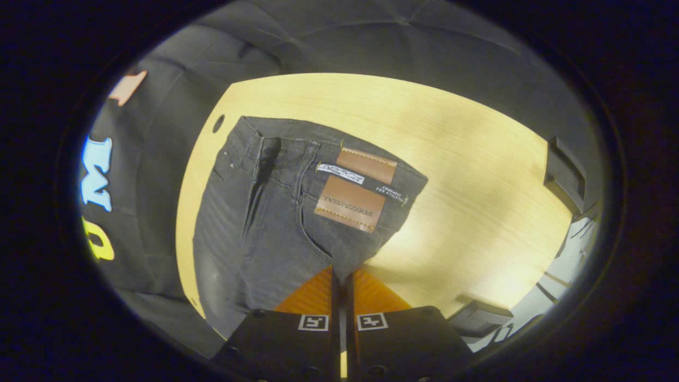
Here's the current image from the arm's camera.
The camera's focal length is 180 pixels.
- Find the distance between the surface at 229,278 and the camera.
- 19.1cm.
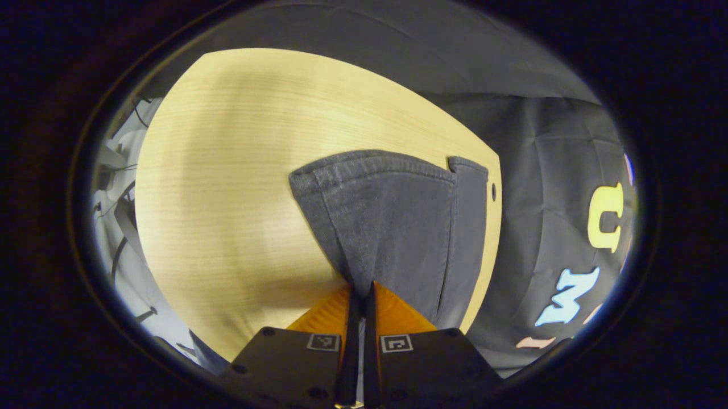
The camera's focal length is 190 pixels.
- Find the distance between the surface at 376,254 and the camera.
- 16.6cm.
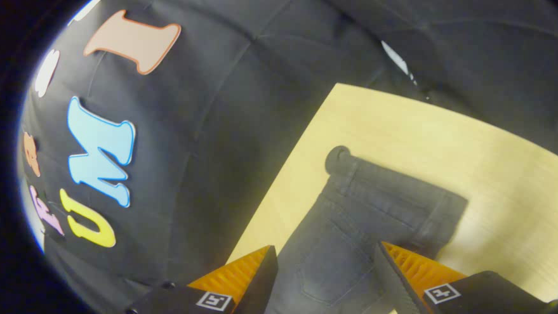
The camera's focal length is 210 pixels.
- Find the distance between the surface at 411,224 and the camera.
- 17.1cm.
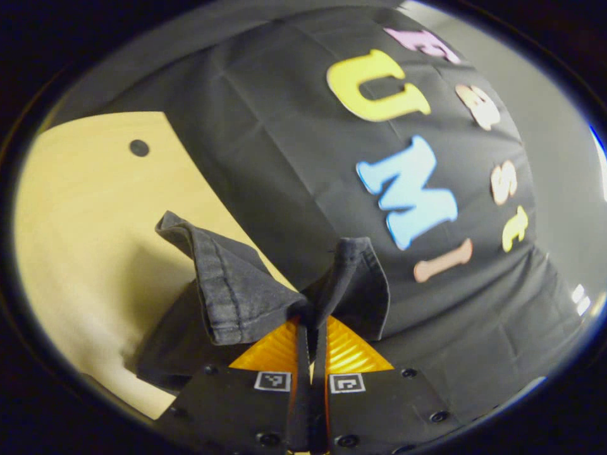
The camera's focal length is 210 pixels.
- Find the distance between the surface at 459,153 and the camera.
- 59.6cm.
